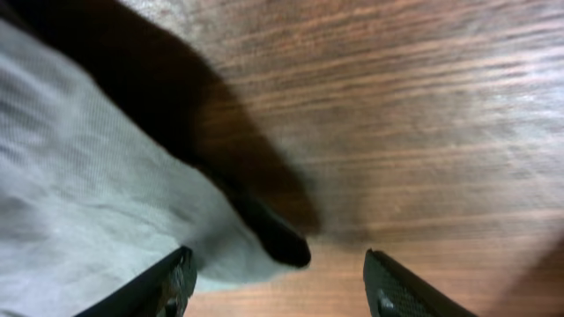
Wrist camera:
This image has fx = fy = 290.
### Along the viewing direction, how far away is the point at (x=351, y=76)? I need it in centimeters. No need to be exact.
6 centimeters

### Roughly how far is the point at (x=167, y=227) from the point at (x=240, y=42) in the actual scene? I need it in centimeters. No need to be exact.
6 centimeters

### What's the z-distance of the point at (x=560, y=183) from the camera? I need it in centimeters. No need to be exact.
7 centimeters

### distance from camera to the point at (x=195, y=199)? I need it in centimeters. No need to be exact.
8 centimeters

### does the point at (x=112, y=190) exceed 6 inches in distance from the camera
no

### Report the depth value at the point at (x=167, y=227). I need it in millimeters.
92 millimeters

